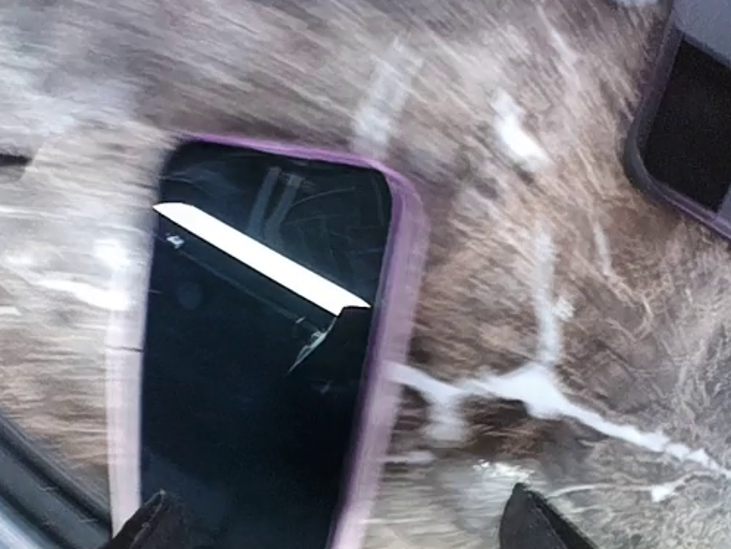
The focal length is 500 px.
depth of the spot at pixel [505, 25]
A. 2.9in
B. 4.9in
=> B.
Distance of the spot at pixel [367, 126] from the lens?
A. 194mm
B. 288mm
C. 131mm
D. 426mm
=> C.
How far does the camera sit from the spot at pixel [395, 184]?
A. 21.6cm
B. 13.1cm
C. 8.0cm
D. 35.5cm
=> B.
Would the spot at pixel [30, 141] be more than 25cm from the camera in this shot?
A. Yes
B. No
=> B.
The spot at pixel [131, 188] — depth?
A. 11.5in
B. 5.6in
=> B.
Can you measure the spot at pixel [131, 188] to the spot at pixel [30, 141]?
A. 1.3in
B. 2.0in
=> B.
